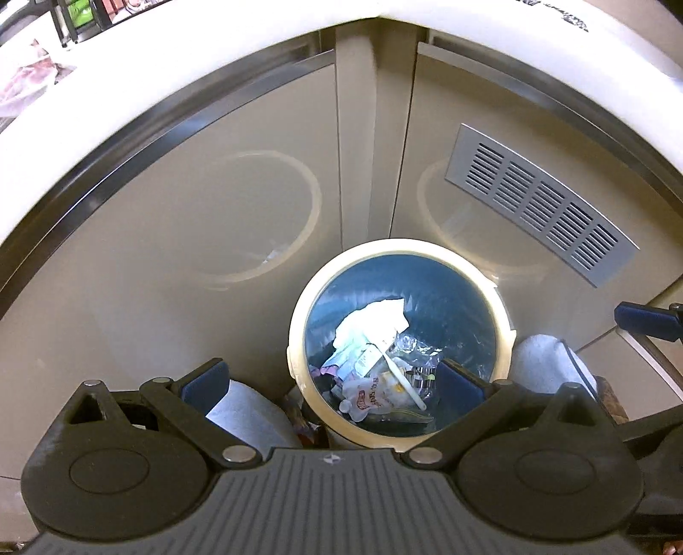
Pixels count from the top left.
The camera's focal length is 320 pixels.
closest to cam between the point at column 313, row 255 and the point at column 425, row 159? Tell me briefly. The point at column 425, row 159, by the look of it.
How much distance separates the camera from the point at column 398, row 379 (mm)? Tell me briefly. 470 mm.
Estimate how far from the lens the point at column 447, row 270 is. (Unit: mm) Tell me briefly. About 419 mm.
